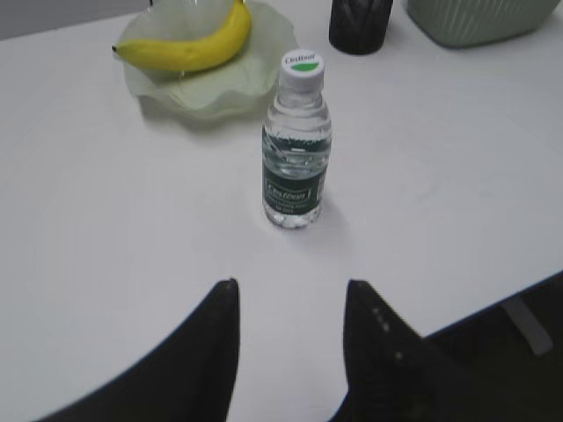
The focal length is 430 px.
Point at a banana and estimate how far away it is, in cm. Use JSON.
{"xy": [209, 52], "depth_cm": 53.8}
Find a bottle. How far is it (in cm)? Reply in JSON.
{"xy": [297, 127], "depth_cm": 32.8}
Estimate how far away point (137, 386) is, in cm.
7.0
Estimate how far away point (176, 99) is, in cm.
46.9
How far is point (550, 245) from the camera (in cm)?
42.0
